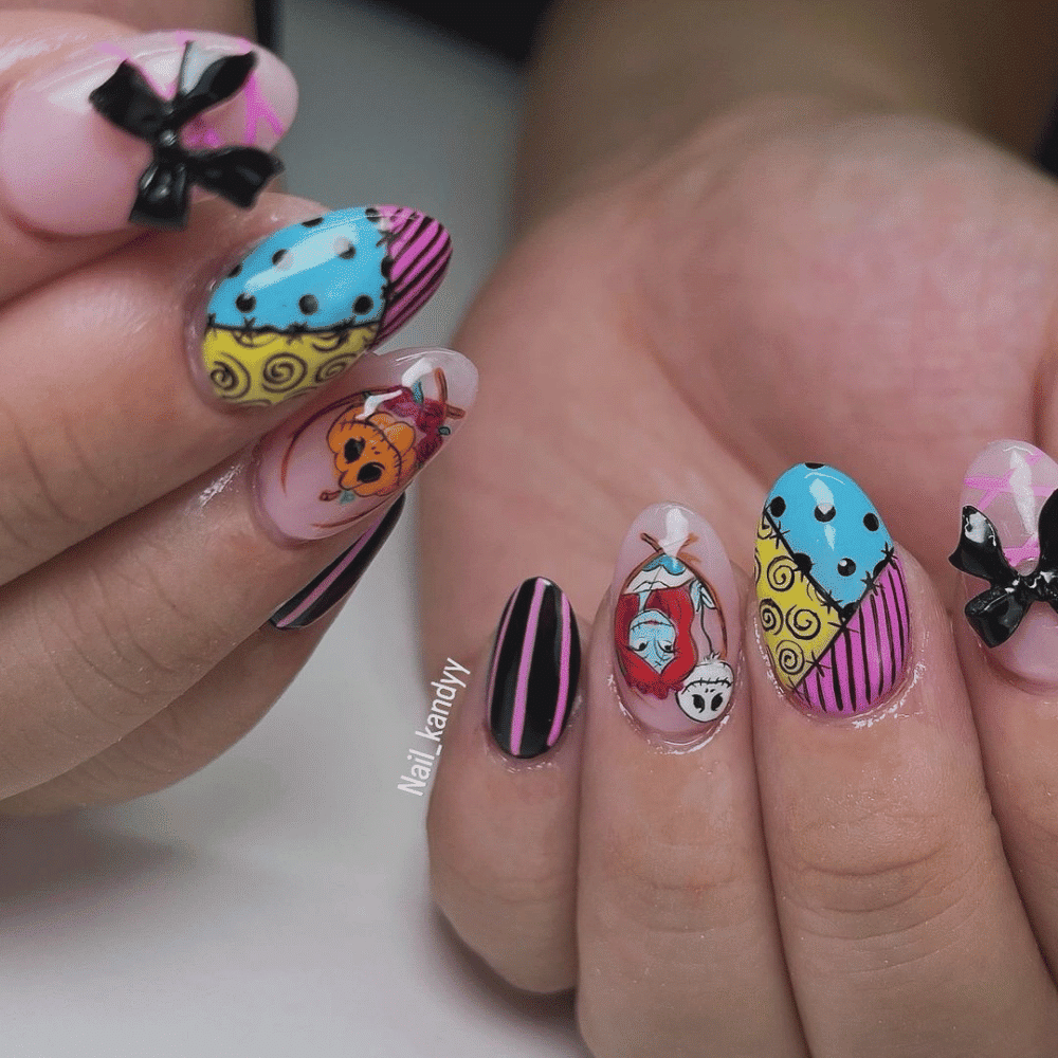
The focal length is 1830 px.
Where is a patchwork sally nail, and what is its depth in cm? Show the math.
Pixel: (318, 301)
Edges: (204, 375), (437, 222)
Size in the image = √((437 - 204)² + (375 - 222)²) = 279 px
Physical size ≈ 2.0 cm
Depth = focal length × physical size / size in the image = 1830 × 2.0 / 279 = 13.1 cm
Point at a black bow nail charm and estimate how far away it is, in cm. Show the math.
Pixel: (168, 147)
Edges: (126, 60), (242, 206)
Size in the image = √((242 - 126)² + (206 - 60)²) = 186 px
Physical size ≈ 1.3 cm
Depth = focal length × physical size / size in the image = 1830 × 1.3 / 186 = 12.8 cm
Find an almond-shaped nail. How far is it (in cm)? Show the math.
Pixel: (832, 593)
Edges: (806, 463), (853, 711)
Size in the image = √((853 - 806)² + (711 - 463)²) = 252 px
Physical size ≈ 1.9 cm
Depth = focal length × physical size / size in the image = 1830 × 1.9 / 252 = 13.8 cm
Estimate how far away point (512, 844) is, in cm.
15.1
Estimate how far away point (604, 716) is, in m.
0.149
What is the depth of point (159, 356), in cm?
13.0
